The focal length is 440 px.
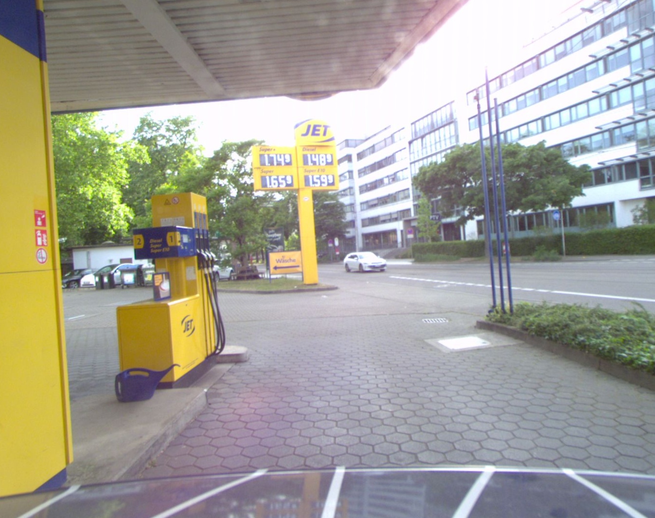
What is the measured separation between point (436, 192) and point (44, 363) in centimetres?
3950

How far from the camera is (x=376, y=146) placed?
75.7 m

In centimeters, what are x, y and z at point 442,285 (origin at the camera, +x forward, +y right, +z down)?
(1966, 521, 117)

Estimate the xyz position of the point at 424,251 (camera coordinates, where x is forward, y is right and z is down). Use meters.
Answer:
(49.92, 11.16, -0.86)

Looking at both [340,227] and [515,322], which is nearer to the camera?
[515,322]

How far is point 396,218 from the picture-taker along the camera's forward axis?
7137 centimetres

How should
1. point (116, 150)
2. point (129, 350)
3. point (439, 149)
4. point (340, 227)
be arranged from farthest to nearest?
1. point (340, 227)
2. point (439, 149)
3. point (116, 150)
4. point (129, 350)

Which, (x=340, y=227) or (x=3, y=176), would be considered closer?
(x=3, y=176)

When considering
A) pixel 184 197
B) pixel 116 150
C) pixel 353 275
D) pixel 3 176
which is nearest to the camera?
pixel 3 176

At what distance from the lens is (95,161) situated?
36.7 m

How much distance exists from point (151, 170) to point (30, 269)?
59.9m

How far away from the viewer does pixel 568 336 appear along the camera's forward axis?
5811 millimetres

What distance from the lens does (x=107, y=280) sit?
1091 inches

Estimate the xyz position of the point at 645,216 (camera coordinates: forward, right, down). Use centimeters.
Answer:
(3112, 2307, -308)

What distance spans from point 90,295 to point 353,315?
712 inches

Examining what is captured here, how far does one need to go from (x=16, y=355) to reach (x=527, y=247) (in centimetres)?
3790

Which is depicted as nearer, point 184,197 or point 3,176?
point 3,176

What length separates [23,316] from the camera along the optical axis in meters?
2.58

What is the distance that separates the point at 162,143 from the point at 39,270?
206ft

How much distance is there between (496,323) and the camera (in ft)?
26.0

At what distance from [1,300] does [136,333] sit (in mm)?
2358

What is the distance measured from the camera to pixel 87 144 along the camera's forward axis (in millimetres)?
38132

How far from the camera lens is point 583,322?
6247mm
